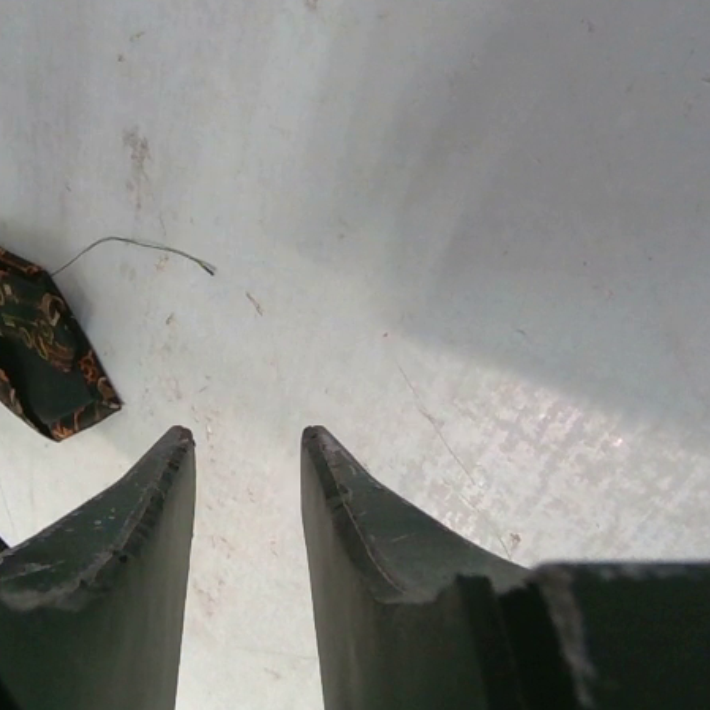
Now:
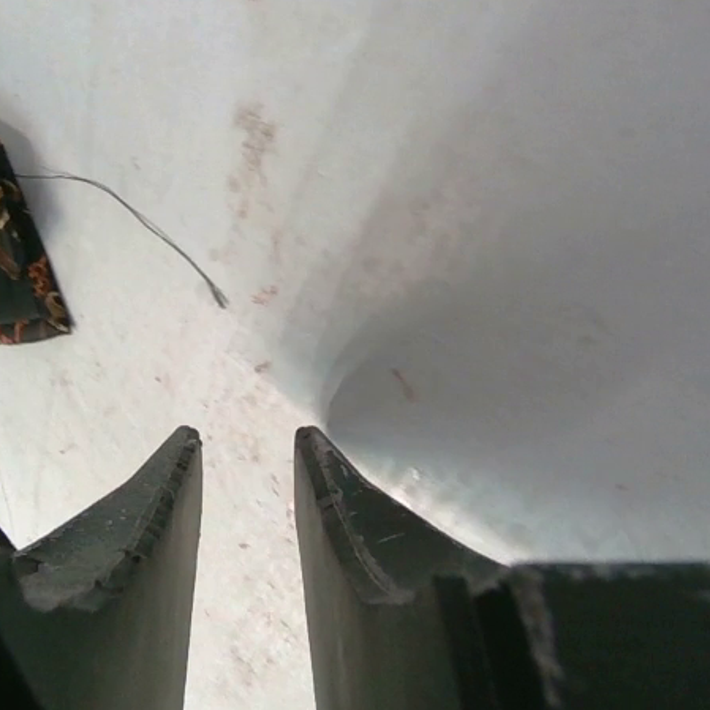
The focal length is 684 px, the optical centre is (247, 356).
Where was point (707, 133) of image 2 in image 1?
[360, 92]
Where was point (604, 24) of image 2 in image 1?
[299, 41]
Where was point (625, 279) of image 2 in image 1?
[348, 190]
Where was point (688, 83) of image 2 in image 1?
[344, 65]
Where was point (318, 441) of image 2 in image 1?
on the gripper
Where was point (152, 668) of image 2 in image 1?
on the gripper
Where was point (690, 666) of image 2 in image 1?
on the gripper
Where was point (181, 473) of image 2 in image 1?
on the gripper
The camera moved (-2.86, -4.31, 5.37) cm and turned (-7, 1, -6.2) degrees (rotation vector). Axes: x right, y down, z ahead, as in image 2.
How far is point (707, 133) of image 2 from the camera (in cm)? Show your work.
Match in image 1: (360, 92)
Lens distortion: small
Corrected for the turn = (360, 92) rotated by (7, -1, 6.2) degrees = (388, 6)
Shift in x = 388 − 707 = -319 px
Pixels from centre = 388 − 247 = 141 px
Depth = (focal length × move right − pixels from centre × move ahead) ÷ shift = (684 × (-2.86) − 141 × 5.37) ÷ (-319) = (-1956.24 − 757.17) ÷ (-319) = -2713.41 ÷ (-319) = 8.5 cm
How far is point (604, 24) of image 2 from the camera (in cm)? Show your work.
Match in image 1: (299, 41)
Lens distortion: small
Corrected for the turn = (299, 41) rotated by (7, -1, 6.2) degrees = (331, -59)
Shift in x = 331 − 604 = -273 px
Pixels from centre = 331 − 247 = 84 px
Depth = (focal length × move right − pixels from centre × move ahead) ÷ shift = (684 × (-2.86) − 84 × 5.37) ÷ (-273) = (-1956.24 − 451.08) ÷ (-273) = -2407.32 ÷ (-273) = 8.8 cm
